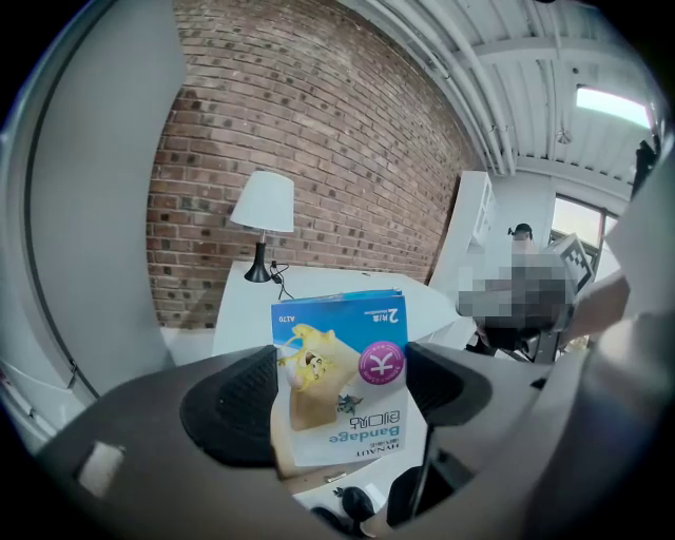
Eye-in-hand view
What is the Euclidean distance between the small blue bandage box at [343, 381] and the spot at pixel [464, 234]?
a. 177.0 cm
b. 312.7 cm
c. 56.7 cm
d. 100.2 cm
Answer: a
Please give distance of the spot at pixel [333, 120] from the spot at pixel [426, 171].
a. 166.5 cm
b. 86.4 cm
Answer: b
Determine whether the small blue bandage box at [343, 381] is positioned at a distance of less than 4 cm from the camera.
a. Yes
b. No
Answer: b
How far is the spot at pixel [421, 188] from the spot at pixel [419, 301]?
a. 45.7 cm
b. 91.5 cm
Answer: b
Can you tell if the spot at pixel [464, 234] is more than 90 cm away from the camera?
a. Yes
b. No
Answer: a
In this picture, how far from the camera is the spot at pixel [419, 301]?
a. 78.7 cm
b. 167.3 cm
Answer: a
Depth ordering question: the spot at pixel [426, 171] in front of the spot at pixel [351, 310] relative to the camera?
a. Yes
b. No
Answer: b
